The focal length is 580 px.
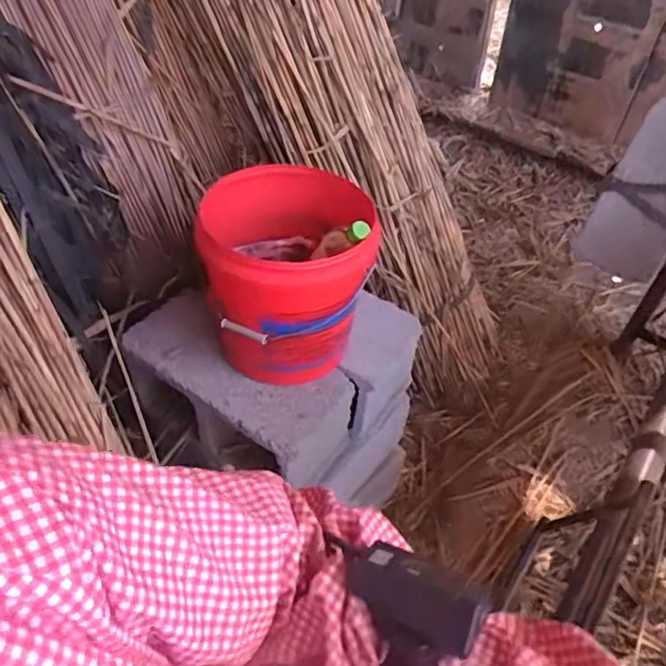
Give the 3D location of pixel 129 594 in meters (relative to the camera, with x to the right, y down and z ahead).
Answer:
(-0.090, 0.116, 0.258)

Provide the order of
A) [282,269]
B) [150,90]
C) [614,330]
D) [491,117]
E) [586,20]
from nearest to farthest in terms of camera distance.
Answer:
[282,269] → [150,90] → [614,330] → [586,20] → [491,117]

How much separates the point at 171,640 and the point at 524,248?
2095 millimetres

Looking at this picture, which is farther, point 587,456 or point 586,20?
point 586,20

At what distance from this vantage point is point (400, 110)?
48.65 inches

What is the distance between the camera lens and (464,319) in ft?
4.809

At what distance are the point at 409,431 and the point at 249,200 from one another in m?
0.901

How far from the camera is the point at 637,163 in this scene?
136.3 cm

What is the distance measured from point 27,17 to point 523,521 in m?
1.550

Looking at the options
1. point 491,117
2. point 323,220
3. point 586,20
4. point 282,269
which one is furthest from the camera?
point 491,117

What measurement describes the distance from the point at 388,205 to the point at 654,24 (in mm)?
1719

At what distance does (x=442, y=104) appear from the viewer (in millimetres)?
2734

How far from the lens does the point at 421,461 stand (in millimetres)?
1568

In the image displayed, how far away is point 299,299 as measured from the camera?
0.830 meters

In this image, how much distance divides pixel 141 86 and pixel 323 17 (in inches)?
16.77

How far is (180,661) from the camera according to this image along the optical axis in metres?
0.289

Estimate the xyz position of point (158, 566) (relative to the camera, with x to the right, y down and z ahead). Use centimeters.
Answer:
(-8.4, 11.3, 28.1)

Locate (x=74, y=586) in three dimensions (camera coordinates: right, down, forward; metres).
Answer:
(-0.099, 0.097, 0.222)

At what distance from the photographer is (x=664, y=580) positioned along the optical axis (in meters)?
1.388

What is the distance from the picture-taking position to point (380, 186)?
1243 mm

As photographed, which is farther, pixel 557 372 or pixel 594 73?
pixel 594 73

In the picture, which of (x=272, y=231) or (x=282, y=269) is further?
(x=272, y=231)

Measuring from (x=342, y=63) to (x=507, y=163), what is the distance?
61.51 inches
